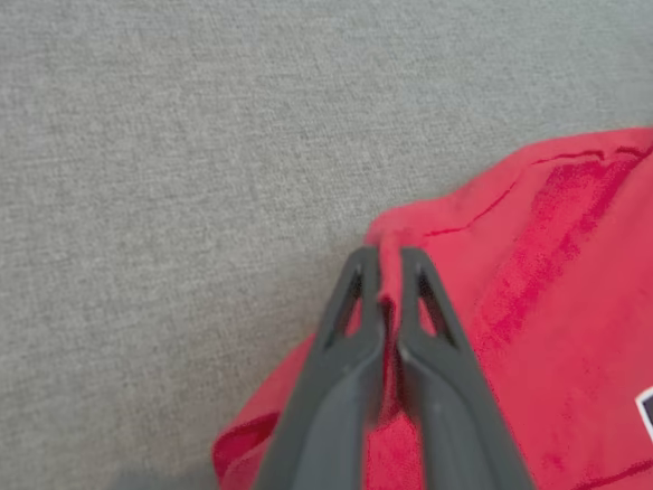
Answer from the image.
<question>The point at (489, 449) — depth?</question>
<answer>6.3 centimeters</answer>
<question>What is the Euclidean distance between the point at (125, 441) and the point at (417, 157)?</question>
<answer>13.0 centimeters</answer>
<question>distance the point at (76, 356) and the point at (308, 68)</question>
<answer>12.4 centimeters</answer>
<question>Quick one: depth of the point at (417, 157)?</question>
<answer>20.1 centimeters</answer>
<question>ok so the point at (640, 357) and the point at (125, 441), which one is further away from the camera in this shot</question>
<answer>The point at (640, 357)</answer>
